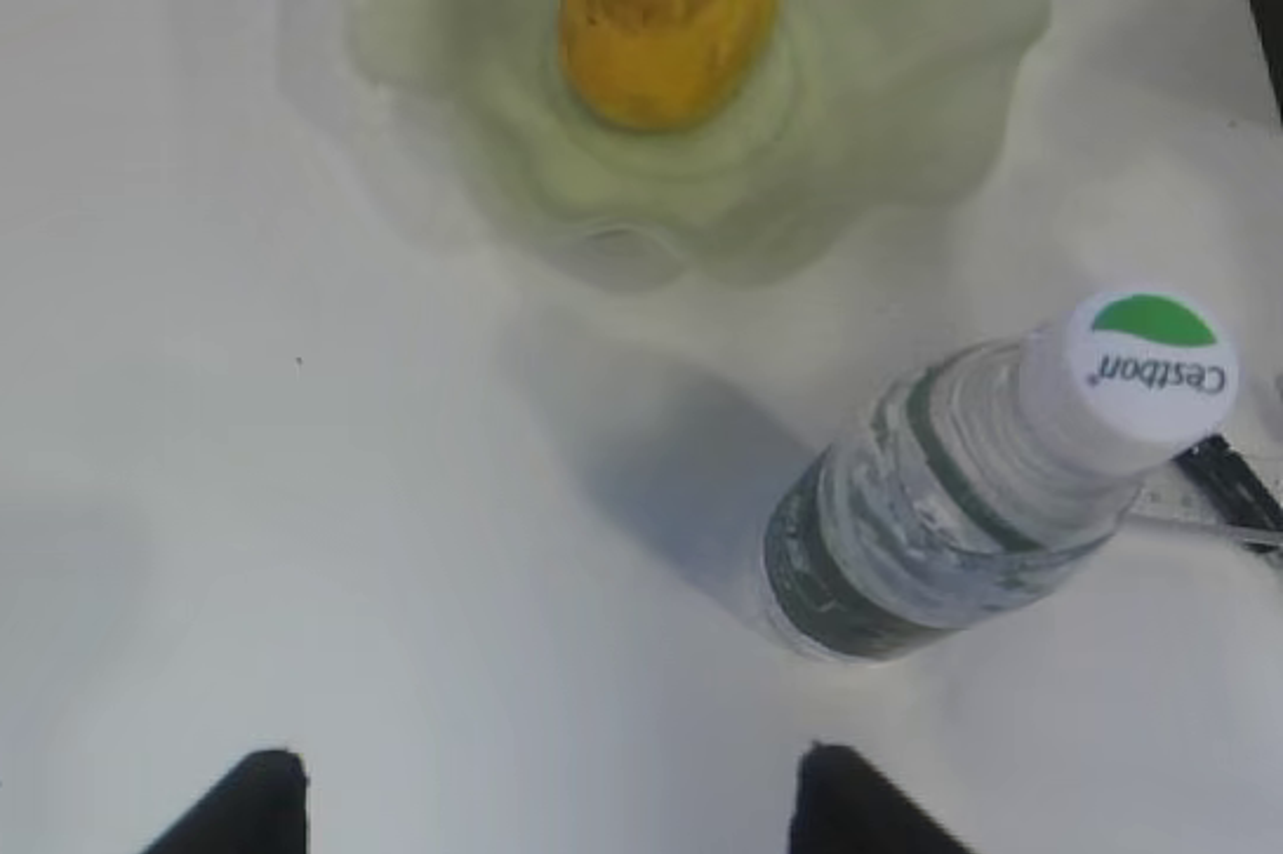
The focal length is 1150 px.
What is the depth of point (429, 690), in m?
0.353
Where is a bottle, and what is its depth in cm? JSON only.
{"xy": [996, 464], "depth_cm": 22.8}
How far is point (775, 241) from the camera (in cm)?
39.7
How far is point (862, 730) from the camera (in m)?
0.357
